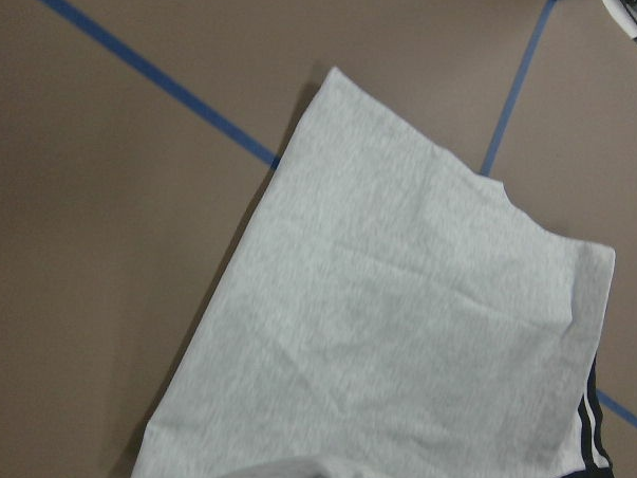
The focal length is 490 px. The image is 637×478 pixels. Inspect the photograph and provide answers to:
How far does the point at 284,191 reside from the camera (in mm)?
349

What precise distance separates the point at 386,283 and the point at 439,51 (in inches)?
8.56

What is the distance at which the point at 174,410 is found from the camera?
0.969 feet

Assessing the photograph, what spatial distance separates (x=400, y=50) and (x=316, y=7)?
0.264ft

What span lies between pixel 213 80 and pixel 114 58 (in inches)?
2.54

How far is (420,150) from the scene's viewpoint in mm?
399

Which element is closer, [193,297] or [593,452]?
[193,297]

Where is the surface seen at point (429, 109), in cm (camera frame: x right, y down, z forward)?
(9.4, -11.0, 42.2)

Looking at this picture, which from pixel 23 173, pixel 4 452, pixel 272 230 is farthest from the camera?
pixel 272 230

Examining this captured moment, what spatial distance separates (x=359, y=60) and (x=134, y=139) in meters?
0.190

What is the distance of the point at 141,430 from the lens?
11.26 inches

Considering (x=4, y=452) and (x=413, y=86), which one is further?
(x=413, y=86)

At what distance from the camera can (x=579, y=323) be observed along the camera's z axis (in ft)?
1.509

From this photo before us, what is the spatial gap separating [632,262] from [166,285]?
467 mm

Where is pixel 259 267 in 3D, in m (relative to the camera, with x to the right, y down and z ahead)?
(-0.040, 0.019, 0.333)

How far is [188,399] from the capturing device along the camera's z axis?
299mm

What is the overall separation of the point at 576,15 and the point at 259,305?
1.566 feet

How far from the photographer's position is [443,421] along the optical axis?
37.5 centimetres

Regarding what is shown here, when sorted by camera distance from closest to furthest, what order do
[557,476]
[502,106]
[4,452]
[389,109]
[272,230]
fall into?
[4,452]
[272,230]
[389,109]
[557,476]
[502,106]

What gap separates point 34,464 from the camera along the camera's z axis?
261 mm

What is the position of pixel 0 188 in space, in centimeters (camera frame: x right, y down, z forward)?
(-17.9, -2.8, 27.5)

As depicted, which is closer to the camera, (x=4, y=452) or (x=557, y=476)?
(x=4, y=452)

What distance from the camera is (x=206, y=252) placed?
1.051ft
